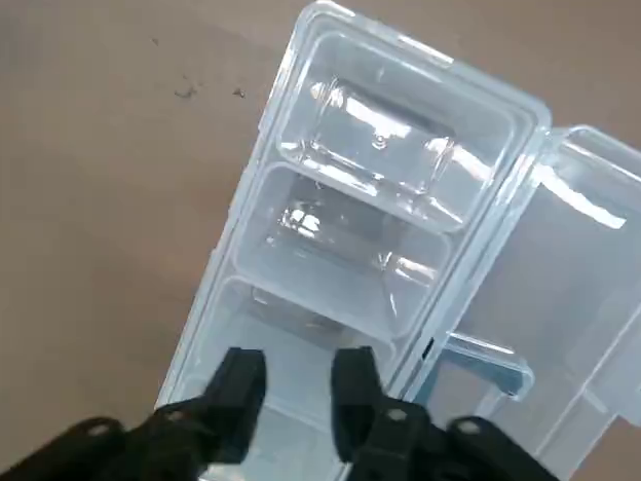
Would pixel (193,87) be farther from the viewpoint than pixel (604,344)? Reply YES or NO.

YES

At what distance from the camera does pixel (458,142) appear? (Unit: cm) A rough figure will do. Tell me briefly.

Roughly 25cm from the viewpoint.

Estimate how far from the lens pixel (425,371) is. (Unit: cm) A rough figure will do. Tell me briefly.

19cm.

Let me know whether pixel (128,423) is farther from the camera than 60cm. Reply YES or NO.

NO

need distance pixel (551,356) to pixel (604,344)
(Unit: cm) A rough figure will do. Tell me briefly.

That's roughly 5cm.

